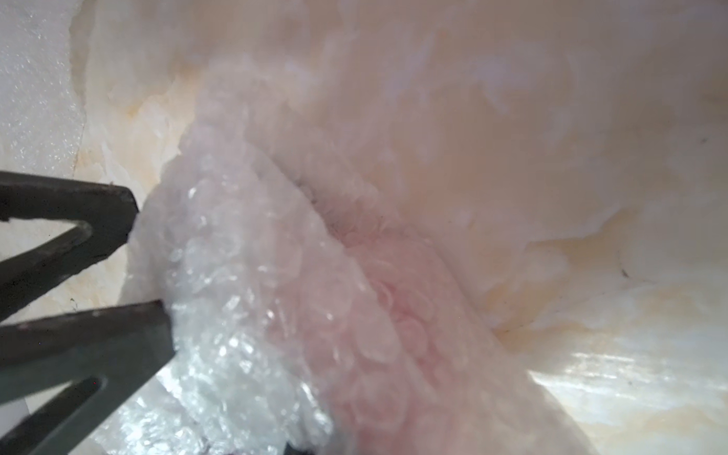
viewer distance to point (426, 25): 13 centimetres
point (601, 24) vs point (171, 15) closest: point (601, 24)
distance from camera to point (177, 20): 17 centimetres
